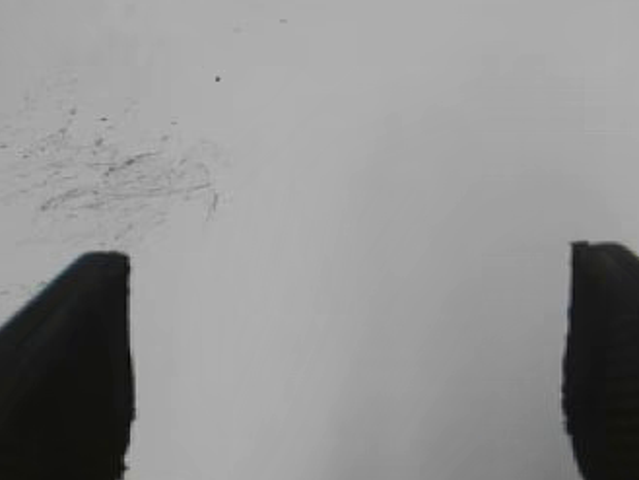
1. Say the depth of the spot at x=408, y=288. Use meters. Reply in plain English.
From the viewpoint of this photo, the spot at x=408, y=288 is 0.377 meters away.
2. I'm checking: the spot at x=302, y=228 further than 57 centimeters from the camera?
No
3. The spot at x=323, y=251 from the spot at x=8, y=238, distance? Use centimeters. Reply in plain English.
Straight-line distance, the spot at x=323, y=251 to the spot at x=8, y=238: 12.8 centimeters.
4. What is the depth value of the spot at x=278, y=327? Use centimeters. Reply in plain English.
The range from the camera to the spot at x=278, y=327 is 37.2 centimeters.
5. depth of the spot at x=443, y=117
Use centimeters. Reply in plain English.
The camera is separated from the spot at x=443, y=117 by 41.4 centimeters.
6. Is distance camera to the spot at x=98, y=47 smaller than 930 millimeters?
Yes
